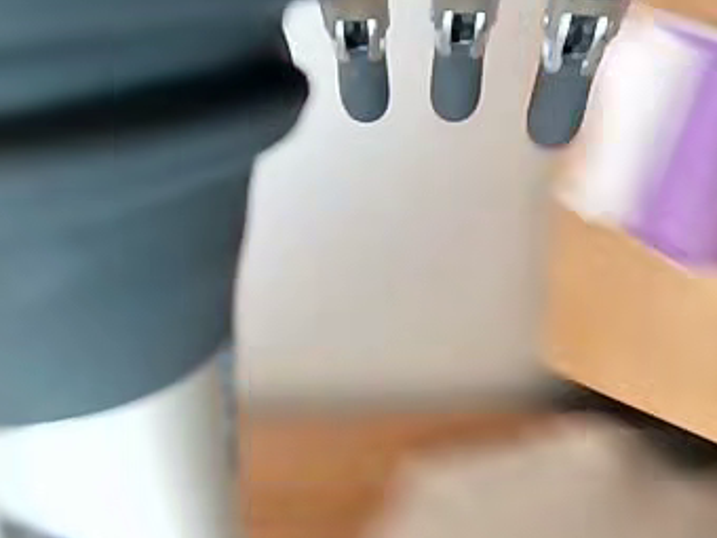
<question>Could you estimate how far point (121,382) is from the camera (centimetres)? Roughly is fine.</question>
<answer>Approximately 8cm</answer>
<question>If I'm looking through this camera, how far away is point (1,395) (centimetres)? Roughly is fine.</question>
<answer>Approximately 8cm</answer>
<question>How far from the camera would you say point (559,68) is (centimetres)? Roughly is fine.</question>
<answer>Approximately 15cm</answer>
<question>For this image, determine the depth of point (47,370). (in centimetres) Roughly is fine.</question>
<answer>Approximately 8cm</answer>
